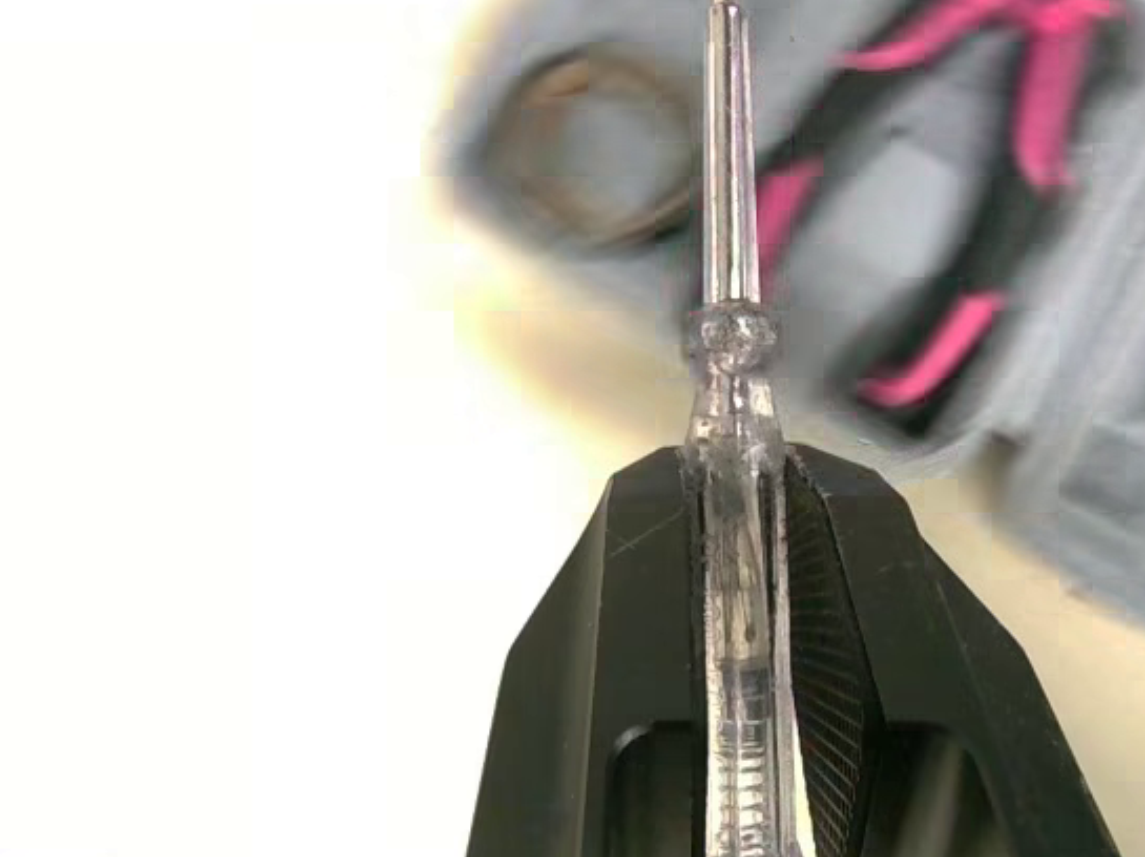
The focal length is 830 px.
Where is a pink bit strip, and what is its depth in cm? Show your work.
Position in the image: (965, 326)
Endpoints: (877, 403), (1003, 298)
Size in pixels = sqrt((1003 - 877)^2 + (403 - 298)^2) = 164 px
Physical size: about 3.2 cm
Depth = focal length * physical size / size in pixels = 830 * 3.2 / 164 = 16.2 cm
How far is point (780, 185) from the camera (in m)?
0.159
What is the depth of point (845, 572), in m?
0.068
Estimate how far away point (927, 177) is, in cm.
16.9
